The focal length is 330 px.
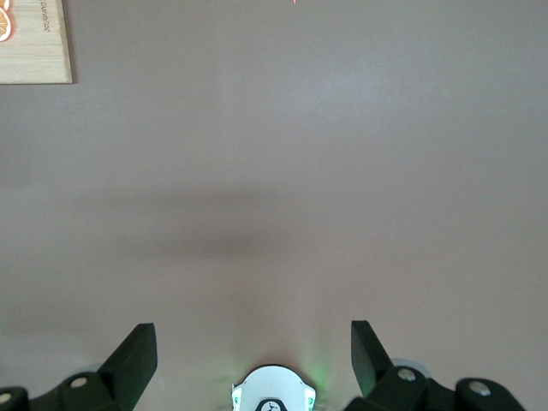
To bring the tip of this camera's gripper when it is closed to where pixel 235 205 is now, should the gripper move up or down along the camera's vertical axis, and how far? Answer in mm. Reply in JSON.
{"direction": "up", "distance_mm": 63}

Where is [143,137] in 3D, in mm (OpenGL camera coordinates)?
(-257, 134, -638)

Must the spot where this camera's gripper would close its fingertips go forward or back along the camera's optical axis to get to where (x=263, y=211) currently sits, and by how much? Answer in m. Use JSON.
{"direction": "forward", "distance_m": 0.499}

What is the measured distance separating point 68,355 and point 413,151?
0.872m

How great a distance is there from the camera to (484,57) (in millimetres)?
587

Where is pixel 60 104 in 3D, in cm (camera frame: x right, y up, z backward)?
(-41.4, 19.7, -62.9)

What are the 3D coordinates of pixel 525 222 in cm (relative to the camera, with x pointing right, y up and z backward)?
(49.3, -3.0, -64.9)

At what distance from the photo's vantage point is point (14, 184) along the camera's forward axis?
66.7 cm

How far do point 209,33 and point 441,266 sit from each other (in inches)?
25.12

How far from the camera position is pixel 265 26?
588 mm

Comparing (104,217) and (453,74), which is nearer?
(453,74)

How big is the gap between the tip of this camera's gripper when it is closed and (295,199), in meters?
0.500

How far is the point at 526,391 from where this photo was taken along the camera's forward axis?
73.2cm

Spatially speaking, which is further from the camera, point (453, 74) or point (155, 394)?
point (155, 394)

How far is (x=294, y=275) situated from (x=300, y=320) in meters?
0.106

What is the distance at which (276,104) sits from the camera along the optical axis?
0.617 m

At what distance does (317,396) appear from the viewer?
75.5 centimetres

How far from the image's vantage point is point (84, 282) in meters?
0.711

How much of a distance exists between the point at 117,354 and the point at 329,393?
0.754 m

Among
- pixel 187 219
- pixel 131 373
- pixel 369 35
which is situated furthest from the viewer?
pixel 187 219

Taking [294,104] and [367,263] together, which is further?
[367,263]

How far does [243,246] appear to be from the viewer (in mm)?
681

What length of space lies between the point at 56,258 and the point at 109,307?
15.4cm

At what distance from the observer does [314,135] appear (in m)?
0.627

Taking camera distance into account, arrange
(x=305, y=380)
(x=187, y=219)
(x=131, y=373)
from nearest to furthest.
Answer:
(x=131, y=373) < (x=187, y=219) < (x=305, y=380)

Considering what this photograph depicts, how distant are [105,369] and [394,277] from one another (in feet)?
2.137

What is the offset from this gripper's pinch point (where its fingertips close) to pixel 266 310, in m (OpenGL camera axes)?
(-0.010, -0.163, -0.548)
